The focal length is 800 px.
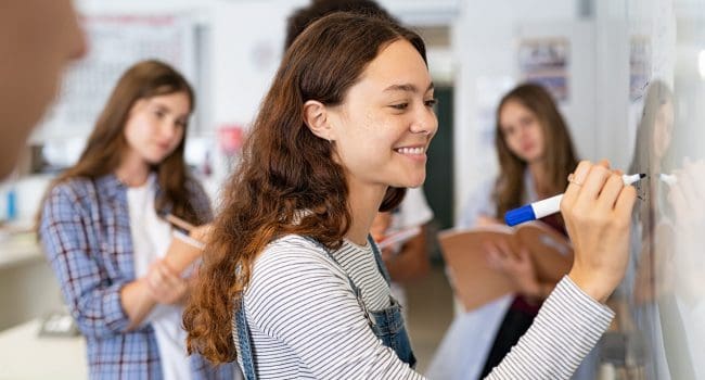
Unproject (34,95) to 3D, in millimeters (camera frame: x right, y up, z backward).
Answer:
(-162, 48, -408)

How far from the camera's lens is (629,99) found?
1236mm

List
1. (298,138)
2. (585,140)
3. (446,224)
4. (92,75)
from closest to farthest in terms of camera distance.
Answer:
(298,138) < (585,140) < (92,75) < (446,224)

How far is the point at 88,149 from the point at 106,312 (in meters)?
0.41

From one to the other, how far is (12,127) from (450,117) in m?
6.71

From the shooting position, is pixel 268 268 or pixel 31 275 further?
pixel 31 275

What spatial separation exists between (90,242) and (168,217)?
0.17 m

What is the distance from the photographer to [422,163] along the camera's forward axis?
101 centimetres

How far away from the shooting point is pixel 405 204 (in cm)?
187

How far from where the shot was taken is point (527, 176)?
2373 millimetres

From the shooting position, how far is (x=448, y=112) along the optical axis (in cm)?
696

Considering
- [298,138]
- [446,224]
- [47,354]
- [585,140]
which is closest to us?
[298,138]

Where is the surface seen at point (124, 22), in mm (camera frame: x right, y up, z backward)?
(-1356, 995, -4766)

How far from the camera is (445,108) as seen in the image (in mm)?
6891

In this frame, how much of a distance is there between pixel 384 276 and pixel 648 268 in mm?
348

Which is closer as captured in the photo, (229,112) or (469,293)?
(469,293)

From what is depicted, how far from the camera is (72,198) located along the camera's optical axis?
63.9 inches

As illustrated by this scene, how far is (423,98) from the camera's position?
1.00 metres

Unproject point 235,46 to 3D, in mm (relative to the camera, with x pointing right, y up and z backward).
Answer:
(-623, 767, -4285)

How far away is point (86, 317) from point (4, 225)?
9.93ft

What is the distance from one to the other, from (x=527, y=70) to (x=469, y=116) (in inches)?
14.0

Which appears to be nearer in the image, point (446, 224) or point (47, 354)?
point (47, 354)

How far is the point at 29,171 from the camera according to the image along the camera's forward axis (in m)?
4.32
